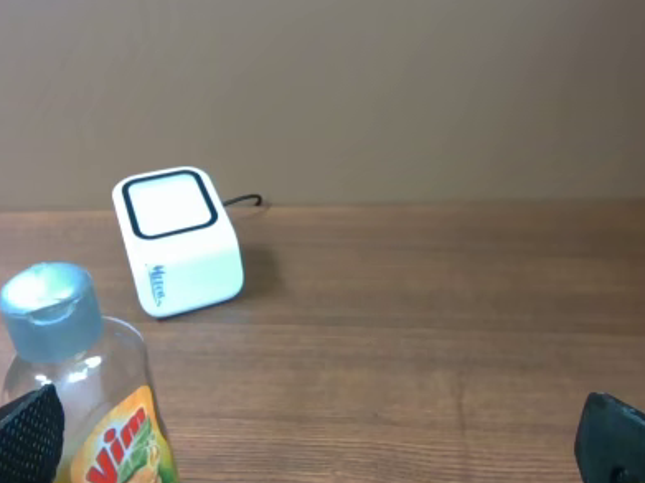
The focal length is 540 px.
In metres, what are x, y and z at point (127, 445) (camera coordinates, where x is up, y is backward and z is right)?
(-0.080, -0.211, -0.076)

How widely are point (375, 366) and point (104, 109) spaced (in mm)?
428

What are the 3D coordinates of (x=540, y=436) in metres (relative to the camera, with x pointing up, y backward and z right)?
(-0.117, -0.325, 0.131)

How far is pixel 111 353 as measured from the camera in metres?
0.202

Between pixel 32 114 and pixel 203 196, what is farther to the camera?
pixel 32 114

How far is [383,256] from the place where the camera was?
20.54 inches

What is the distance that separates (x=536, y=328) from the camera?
414 mm

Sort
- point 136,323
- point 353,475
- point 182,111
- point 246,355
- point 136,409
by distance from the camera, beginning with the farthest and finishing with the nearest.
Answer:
point 182,111 > point 136,323 > point 246,355 > point 353,475 > point 136,409

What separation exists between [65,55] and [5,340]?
316 millimetres

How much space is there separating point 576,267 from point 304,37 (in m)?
0.348

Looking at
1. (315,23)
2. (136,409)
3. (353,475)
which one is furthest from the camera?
(315,23)

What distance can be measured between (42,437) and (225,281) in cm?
37.2

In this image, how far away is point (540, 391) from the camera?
0.356 m

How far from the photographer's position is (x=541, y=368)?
0.375m

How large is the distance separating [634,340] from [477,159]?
0.266m

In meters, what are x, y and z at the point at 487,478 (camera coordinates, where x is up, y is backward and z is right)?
(-0.132, -0.301, 0.092)

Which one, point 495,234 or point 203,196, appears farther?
point 495,234

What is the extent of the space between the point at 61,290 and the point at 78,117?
1.600 feet

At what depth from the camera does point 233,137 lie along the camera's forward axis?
604 mm

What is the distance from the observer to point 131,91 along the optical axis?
58.5cm

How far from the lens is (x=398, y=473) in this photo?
1.005 ft

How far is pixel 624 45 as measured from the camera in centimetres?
52.9
